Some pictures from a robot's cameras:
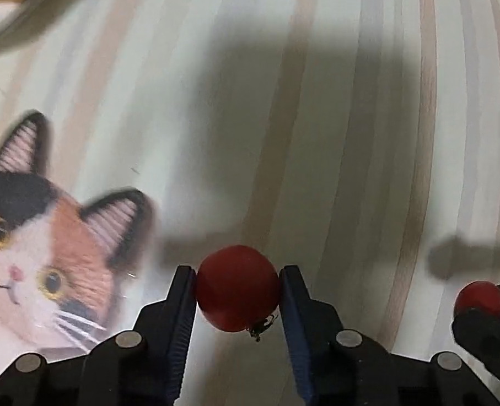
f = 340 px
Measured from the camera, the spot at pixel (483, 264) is 18 centimetres away.
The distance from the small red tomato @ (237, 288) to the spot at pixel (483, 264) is 17 centimetres.
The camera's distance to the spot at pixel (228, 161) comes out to 16 centimetres.
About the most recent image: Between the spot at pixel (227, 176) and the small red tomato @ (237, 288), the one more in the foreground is the small red tomato @ (237, 288).
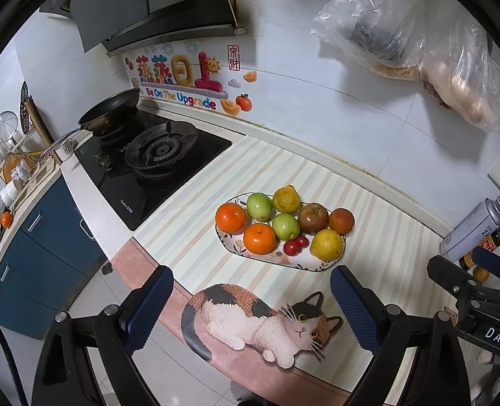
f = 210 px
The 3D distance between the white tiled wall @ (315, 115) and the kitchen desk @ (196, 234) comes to 42 centimetres.
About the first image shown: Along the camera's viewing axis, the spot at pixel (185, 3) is 15 centimetres out.
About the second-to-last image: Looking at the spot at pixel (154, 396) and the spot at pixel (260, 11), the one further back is the spot at pixel (260, 11).
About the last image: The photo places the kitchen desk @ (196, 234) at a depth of 44 centimetres.
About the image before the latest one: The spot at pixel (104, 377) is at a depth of 6 centimetres.
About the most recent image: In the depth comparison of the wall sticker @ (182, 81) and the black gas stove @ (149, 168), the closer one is the black gas stove.
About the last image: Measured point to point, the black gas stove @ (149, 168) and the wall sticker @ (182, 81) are 40 centimetres apart.
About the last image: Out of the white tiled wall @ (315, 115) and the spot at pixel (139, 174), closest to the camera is the white tiled wall @ (315, 115).
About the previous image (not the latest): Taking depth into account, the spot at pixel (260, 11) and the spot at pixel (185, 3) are 4 centimetres apart.
